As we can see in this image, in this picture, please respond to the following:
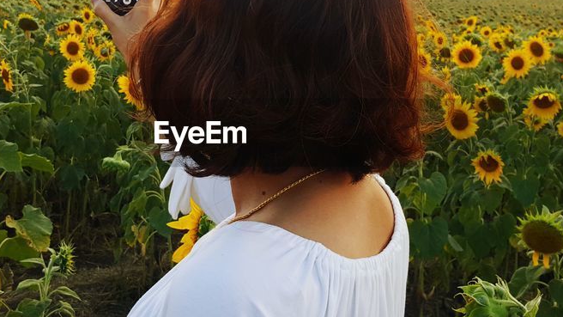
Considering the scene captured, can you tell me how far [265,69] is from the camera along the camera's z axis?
106 cm

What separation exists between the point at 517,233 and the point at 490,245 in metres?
0.26

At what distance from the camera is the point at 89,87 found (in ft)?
14.8

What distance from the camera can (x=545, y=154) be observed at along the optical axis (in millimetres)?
3684

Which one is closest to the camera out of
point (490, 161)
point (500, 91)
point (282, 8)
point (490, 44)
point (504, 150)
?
point (282, 8)

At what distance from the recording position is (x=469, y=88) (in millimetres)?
4545

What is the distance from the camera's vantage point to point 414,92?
1270mm

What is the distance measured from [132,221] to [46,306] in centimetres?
150

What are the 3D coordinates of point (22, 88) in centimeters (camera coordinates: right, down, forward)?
(-149, -40, 447)

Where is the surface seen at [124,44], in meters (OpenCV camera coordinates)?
(-0.39, -0.29, 1.93)

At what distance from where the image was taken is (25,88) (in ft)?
14.3

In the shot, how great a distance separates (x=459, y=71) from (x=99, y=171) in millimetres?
2505

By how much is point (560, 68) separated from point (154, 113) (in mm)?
5208

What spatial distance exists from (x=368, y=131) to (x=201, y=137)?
0.82 ft

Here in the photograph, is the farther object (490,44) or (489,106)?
(490,44)

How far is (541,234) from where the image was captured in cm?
223

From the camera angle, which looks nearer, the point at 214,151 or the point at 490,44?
the point at 214,151

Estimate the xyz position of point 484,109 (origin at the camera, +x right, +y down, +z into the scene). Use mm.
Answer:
(1085, -262, 4105)

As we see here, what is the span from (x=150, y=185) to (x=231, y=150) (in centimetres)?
239

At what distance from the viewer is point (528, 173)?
10.9 ft

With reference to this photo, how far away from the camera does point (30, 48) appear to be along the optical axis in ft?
19.1

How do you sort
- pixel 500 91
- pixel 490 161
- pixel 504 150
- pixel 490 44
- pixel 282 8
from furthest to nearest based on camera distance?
pixel 490 44 > pixel 500 91 > pixel 504 150 > pixel 490 161 > pixel 282 8

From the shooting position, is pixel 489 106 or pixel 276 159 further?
pixel 489 106
